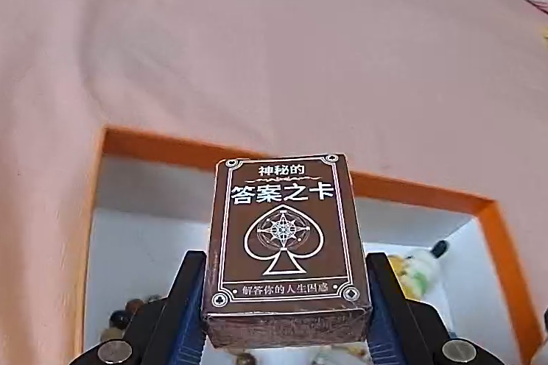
width of the brown card box at (286,267): 37 mm
closer to camera (the brown card box at (286,267) vs the orange-rimmed white box at (151,201)): the brown card box
the brown card box at (286,267) → the orange-rimmed white box at (151,201) length: 133 mm
